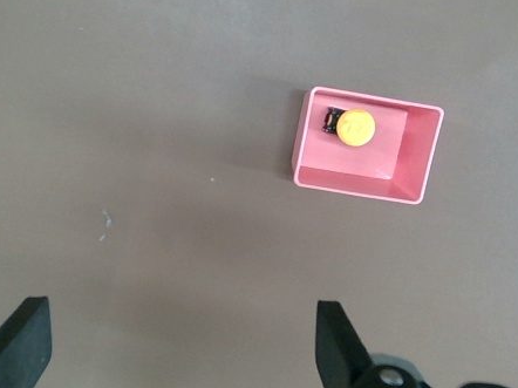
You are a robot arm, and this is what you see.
> Depth to the pink tub, please.
Options: 2.374 m | 1.154 m | 0.561 m
0.561 m
> Depth to the yellow button, please.
Options: 0.468 m | 0.118 m | 0.934 m | 0.235 m
0.468 m
> need width of the yellow button
Options: 0.038 m | 0.026 m | 0.056 m | 0.018 m
0.038 m
